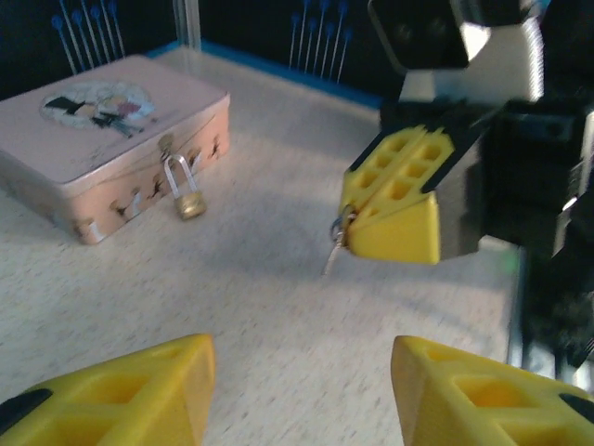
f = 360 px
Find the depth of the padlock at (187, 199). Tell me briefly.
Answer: From where the picture was taken, the padlock at (187, 199) is about 16.3 inches away.
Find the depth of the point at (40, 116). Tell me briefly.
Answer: From where the picture was taken, the point at (40, 116) is about 15.2 inches away.
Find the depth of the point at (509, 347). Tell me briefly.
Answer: From where the picture was taken, the point at (509, 347) is about 13.8 inches away.
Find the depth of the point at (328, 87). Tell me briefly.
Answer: From where the picture was taken, the point at (328, 87) is about 28.5 inches away.
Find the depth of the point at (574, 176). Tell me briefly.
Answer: From where the picture was taken, the point at (574, 176) is about 5.9 inches away.
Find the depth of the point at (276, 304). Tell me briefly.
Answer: From where the picture was taken, the point at (276, 304) is about 14.0 inches away.
